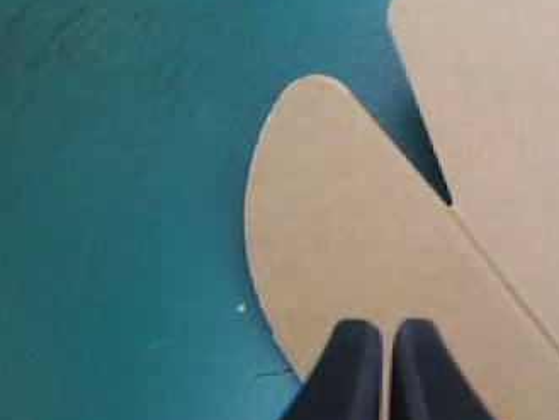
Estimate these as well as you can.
Which object, the spot at pixel (x=21, y=55) or the spot at pixel (x=485, y=11), has more distance to the camera?
the spot at pixel (x=21, y=55)

From the camera's point of view, is the spot at pixel (x=265, y=364) more than 0.3 m away?
yes

Tell me the distance from the viewpoint to the spot at pixel (x=279, y=295).
0.390 m

How far does the camera sit from the spot at pixel (x=46, y=320)?
0.408 m

